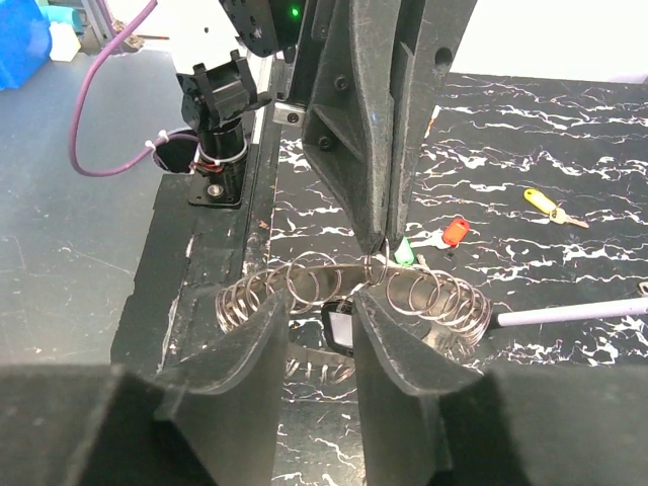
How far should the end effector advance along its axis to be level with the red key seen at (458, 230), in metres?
0.269 metres

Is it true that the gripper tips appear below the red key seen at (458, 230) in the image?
yes

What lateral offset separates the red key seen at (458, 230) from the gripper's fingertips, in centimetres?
right by 17.4 centimetres

